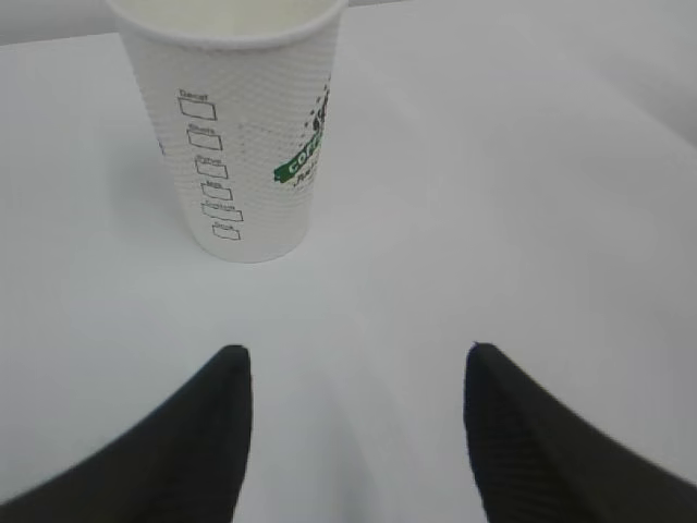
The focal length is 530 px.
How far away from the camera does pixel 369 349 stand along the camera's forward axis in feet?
0.703

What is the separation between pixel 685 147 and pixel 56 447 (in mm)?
352

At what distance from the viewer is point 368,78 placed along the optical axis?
35.1 centimetres

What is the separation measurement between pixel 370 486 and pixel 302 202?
112 millimetres

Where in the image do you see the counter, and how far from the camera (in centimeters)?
(523, 196), 28.3 centimeters

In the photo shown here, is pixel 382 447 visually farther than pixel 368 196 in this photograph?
No

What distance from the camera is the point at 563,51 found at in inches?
15.43

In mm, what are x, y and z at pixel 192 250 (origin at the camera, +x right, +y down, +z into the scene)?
(-71, 3, 243)

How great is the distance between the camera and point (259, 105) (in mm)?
168

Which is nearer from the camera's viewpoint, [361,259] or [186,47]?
[186,47]

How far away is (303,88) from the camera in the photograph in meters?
0.175

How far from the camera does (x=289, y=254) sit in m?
0.246

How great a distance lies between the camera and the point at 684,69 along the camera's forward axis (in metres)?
0.386

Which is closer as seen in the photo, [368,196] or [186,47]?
[186,47]

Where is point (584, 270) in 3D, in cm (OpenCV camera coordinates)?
(10.9, 1.3, 25.1)

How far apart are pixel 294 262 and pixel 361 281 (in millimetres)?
32

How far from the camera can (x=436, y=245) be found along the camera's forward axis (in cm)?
25.5

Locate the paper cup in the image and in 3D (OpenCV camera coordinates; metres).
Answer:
(234, 119), at (-0.036, -0.039, 0.171)

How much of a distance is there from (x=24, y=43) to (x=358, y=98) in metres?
0.221
